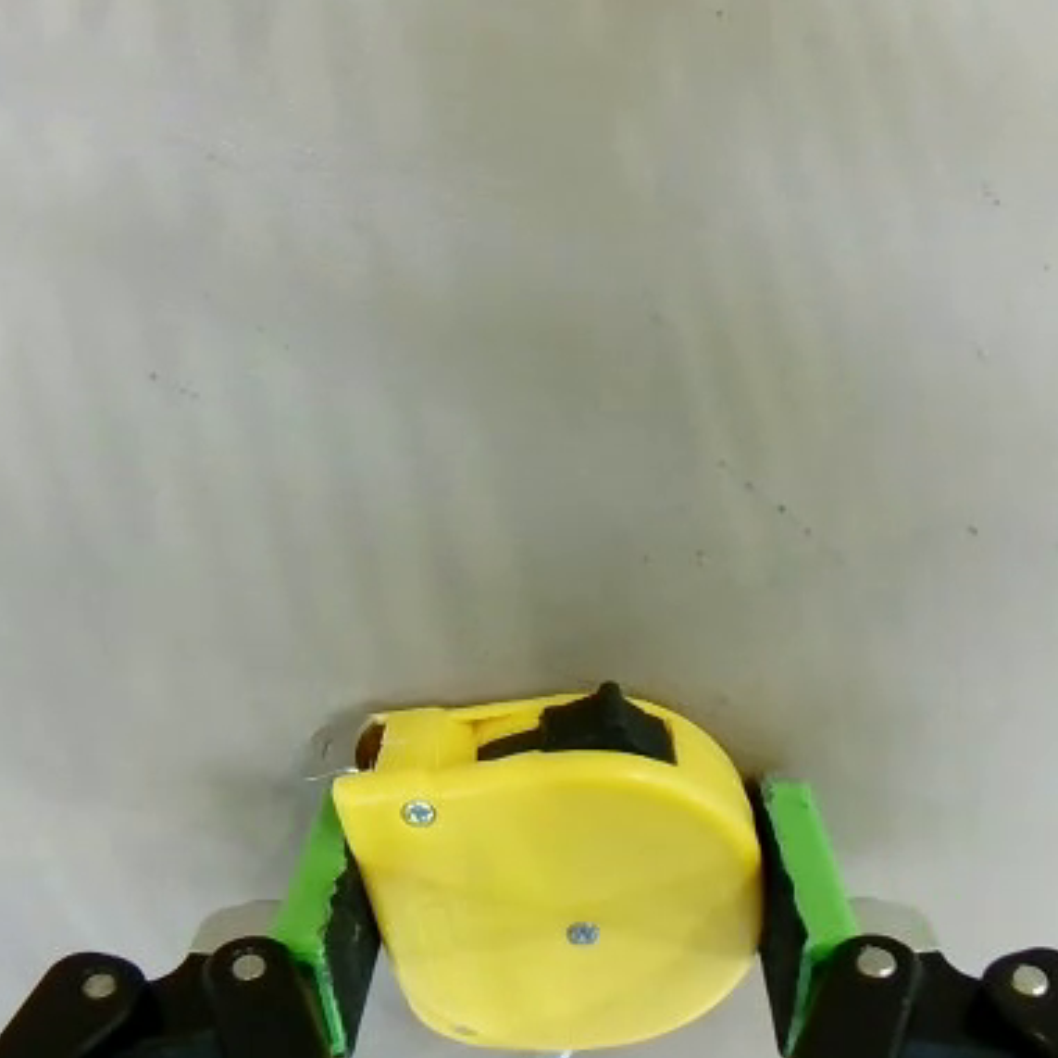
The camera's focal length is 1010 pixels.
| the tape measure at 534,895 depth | 123 millimetres |
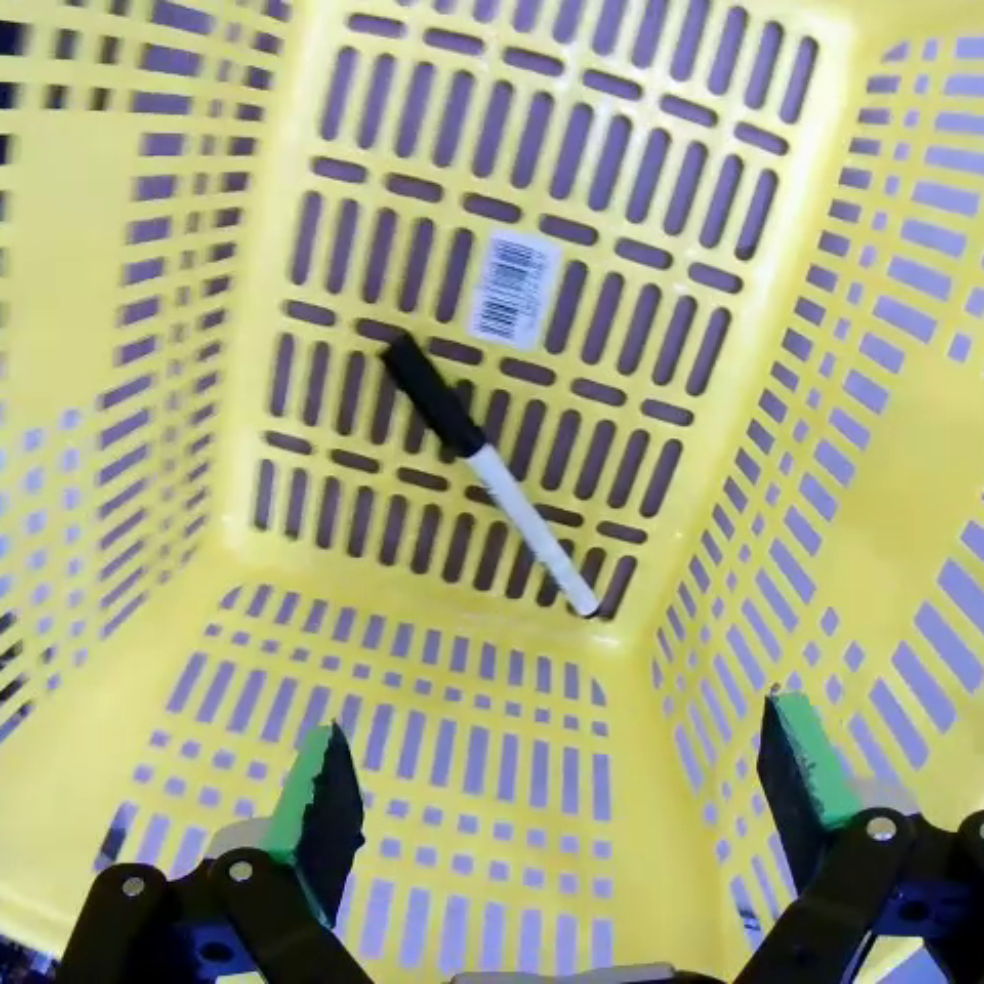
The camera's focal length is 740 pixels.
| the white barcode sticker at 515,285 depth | 254 millimetres |
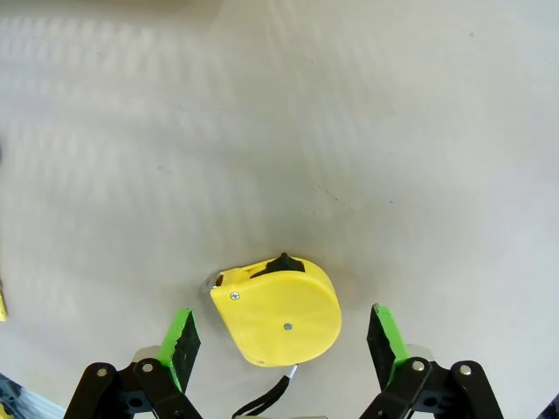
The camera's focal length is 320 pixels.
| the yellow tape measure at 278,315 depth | 146 millimetres |
